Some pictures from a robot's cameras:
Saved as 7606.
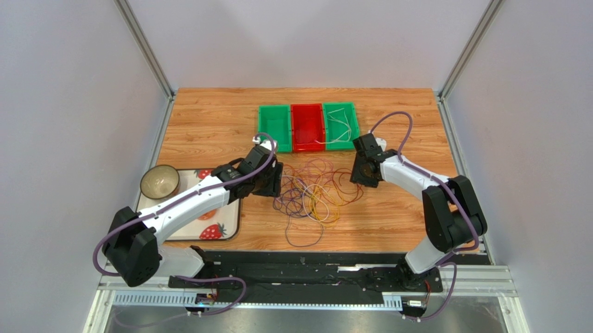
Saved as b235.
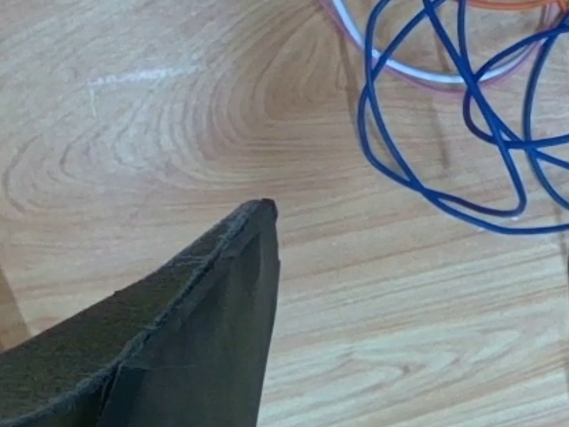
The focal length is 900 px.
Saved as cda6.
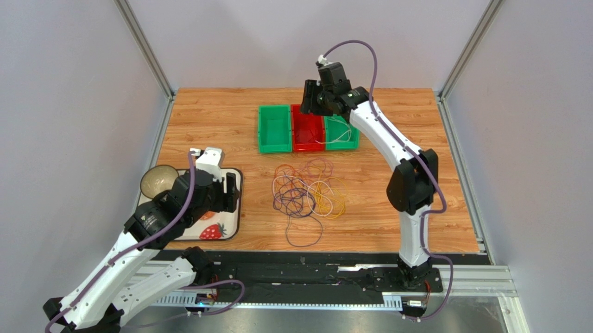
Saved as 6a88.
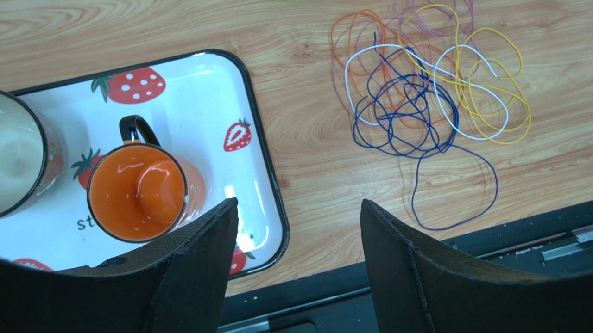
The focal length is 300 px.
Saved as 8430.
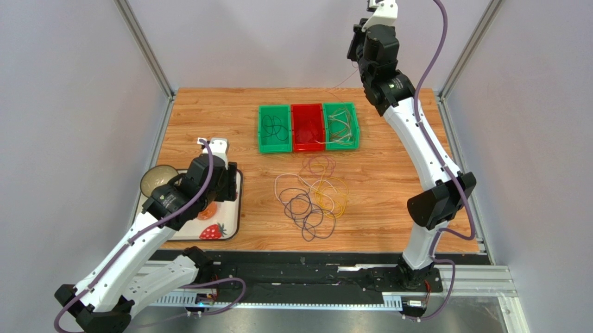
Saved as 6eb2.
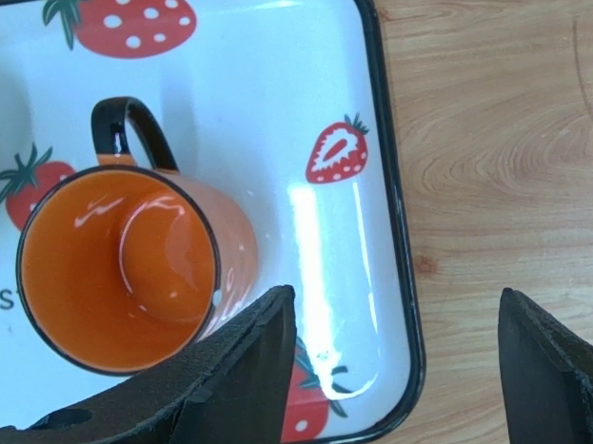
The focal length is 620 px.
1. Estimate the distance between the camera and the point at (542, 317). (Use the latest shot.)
0.113 metres.
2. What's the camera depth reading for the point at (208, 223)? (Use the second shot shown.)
0.253 metres.
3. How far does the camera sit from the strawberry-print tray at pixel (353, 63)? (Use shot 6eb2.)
0.339 metres.
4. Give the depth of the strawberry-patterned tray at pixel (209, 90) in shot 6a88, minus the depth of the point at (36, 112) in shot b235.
0.119 metres.
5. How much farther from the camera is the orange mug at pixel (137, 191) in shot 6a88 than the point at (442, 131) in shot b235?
0.094 metres.
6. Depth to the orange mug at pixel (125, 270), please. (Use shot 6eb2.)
0.357 metres.
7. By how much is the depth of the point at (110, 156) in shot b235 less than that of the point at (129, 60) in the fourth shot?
0.114 metres.
